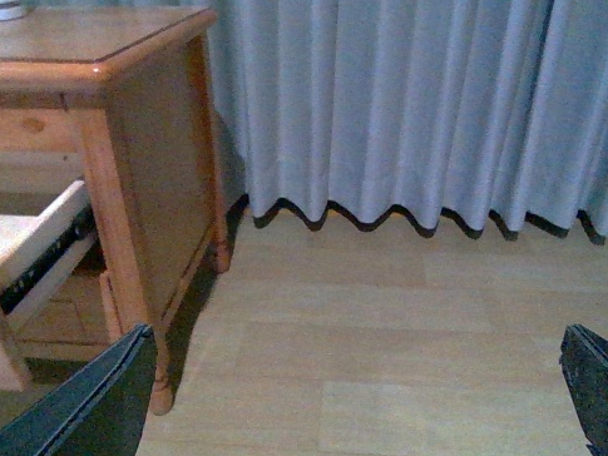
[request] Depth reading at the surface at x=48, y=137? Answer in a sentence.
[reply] Looking through the camera, the surface at x=48, y=137 is about 48.4 cm away.
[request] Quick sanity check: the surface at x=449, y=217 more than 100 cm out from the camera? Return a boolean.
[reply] True
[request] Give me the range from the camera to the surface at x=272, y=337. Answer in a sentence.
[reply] Seen from the camera, the surface at x=272, y=337 lies at a depth of 86.9 cm.
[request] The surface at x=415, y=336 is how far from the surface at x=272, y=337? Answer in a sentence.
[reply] The estimated distance from the surface at x=415, y=336 to the surface at x=272, y=337 is 25.1 cm.
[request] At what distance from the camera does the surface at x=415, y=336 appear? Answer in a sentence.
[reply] The surface at x=415, y=336 lies at roughly 87.3 cm from the camera.
